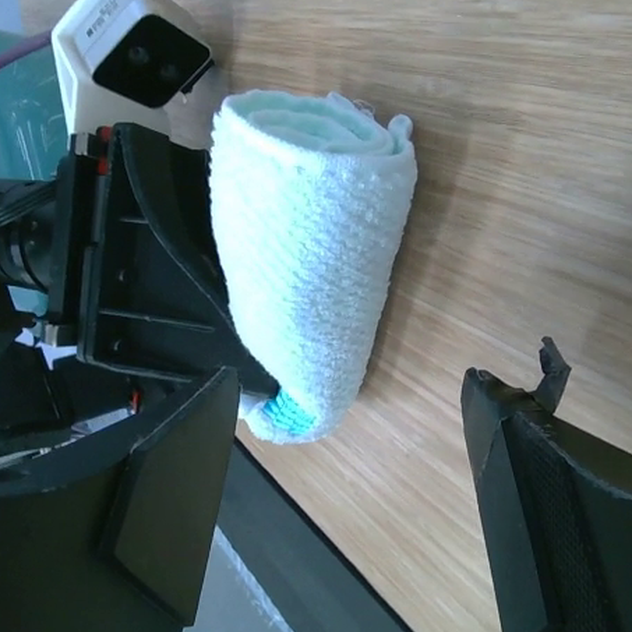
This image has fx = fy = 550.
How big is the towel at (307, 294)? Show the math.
True size ≈ 12.8 cm
Endpoints: (301, 441), (316, 98)
Apparent size = √((316 − 301)² + (441 − 98)²) = 343 px
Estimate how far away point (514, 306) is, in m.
0.168
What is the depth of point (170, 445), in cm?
9.9
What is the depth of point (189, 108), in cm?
30.8
